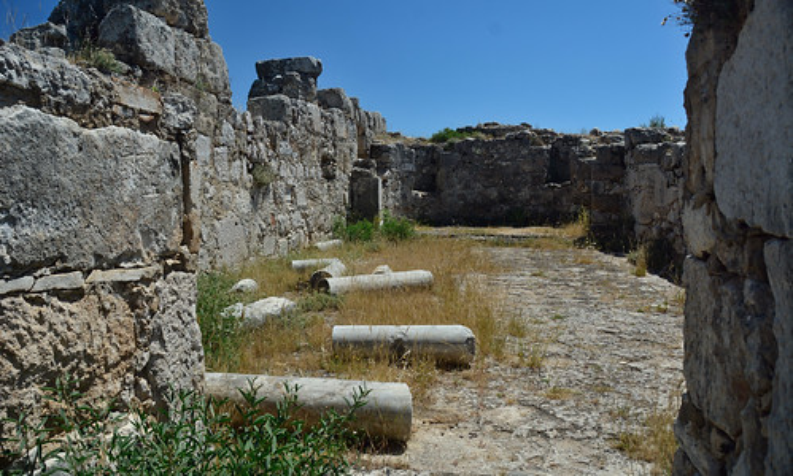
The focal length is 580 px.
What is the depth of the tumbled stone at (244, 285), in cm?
662.5
